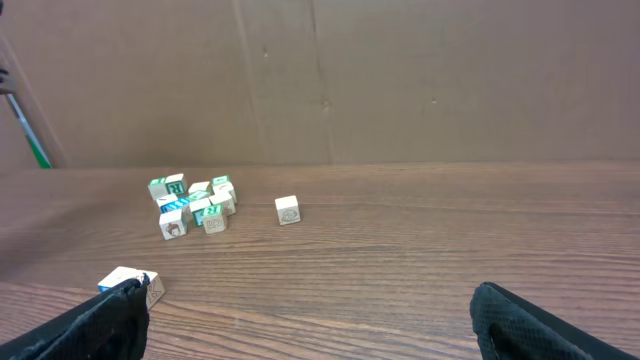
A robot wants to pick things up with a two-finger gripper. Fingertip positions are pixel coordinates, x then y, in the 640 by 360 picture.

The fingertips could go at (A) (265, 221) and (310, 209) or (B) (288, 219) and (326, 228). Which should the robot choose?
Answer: A

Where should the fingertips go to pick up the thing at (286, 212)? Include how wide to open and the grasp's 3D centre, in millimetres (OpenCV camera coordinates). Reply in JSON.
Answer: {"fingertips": [[271, 219], [305, 212]], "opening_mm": 51, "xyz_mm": [-42, 55, 479]}

